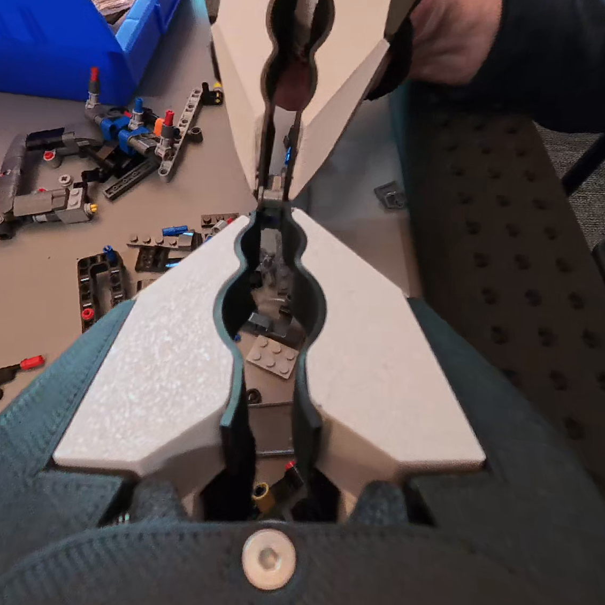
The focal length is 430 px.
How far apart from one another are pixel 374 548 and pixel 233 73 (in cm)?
14.2

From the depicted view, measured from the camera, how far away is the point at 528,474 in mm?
67

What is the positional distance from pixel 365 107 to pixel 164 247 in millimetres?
188

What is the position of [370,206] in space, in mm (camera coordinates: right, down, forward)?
(44, -64, 280)

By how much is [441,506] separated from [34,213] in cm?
26.7

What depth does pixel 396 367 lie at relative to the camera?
0.267ft

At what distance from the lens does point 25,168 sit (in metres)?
0.273

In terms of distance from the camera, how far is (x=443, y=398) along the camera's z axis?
0.250 ft

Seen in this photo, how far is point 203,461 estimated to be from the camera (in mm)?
72

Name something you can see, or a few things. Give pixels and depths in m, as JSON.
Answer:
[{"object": "black perforated mat", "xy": [510, 274], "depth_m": 0.242}]

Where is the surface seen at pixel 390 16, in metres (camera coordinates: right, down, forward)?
(0.030, -0.099, 0.142)

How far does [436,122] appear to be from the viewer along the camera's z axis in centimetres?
28.9

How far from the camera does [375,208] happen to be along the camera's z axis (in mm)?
279

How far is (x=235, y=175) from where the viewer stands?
0.283 metres
